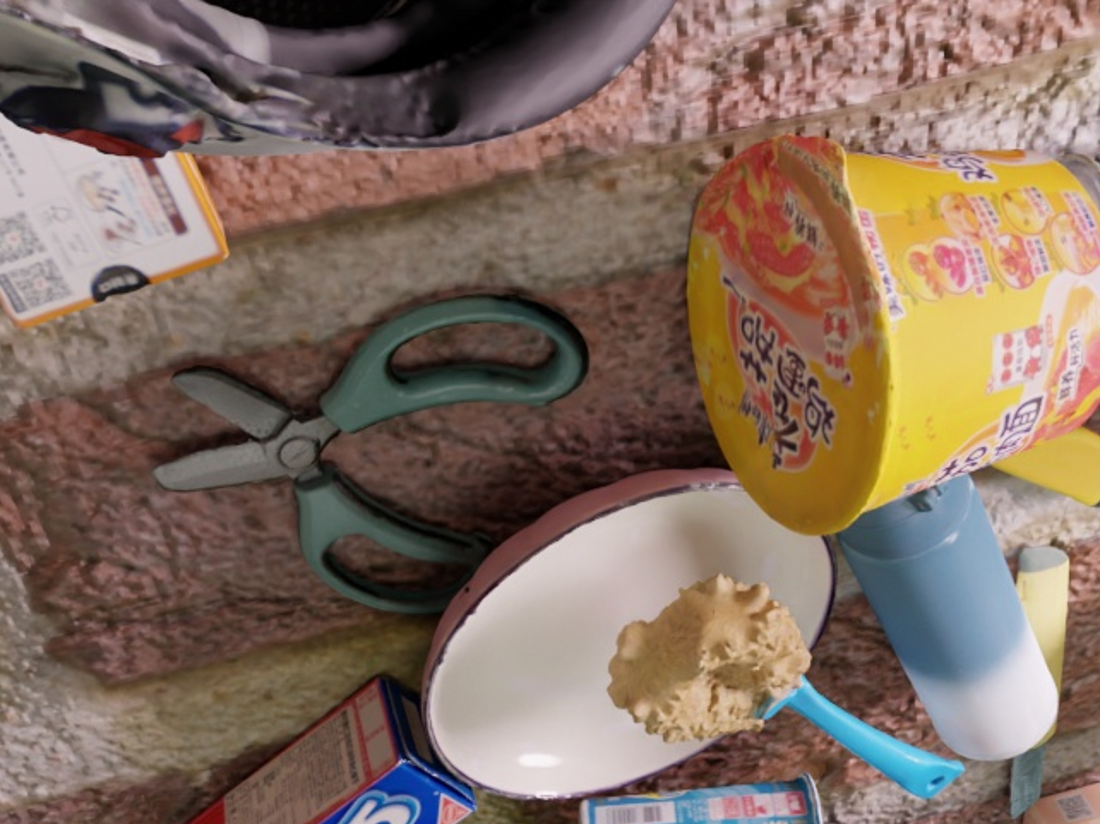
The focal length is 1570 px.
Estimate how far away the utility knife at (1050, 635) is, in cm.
83.1
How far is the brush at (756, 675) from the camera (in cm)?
71.1
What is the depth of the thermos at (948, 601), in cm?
71.1
